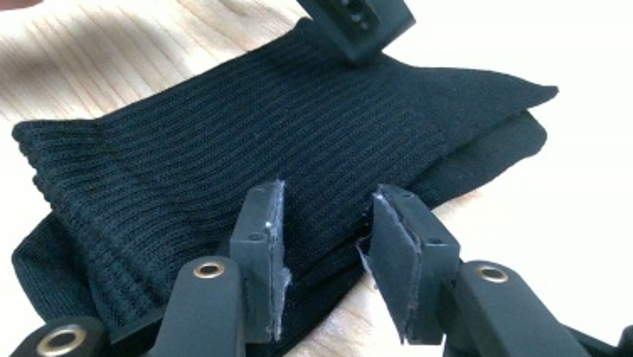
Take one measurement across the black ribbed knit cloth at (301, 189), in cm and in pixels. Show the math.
Actual size ≈ 17.4 cm
Endpoints: (25, 290), (545, 100)
Size in pixels = sqrt((545 - 25)^2 + (290 - 100)^2) = 554 px
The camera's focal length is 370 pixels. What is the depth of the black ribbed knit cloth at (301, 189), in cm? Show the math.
Distance from the camera = focal length * actual size / size in pixels = 370 * 17.4 / 554 = 11.6 cm
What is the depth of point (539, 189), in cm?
13.0
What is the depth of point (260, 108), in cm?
11.9
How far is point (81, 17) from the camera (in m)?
0.17
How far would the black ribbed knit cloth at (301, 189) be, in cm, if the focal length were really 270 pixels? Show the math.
Distance from the camera = focal length * actual size / size in pixels = 270 * 17.4 / 554 = 8.5 cm
